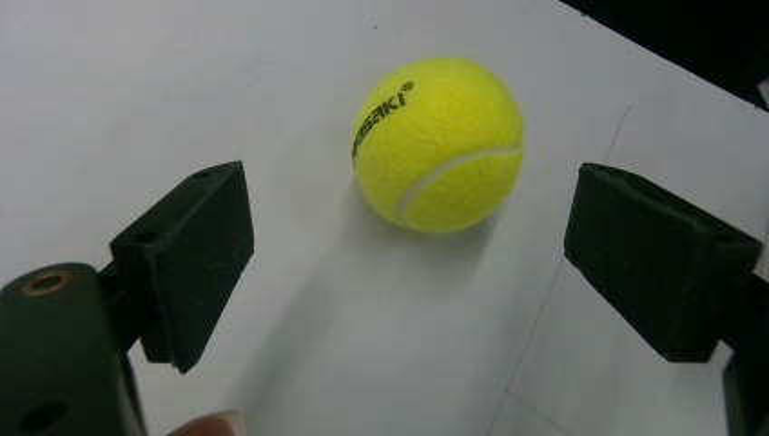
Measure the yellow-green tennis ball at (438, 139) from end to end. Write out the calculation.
Real span ≈ 6.1 cm
Endpoints: (438, 59), (438, 231)
Span in the image = 231 - 59 = 172 px
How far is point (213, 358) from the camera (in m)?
0.141
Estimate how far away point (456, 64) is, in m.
0.135
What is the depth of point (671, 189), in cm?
21.6
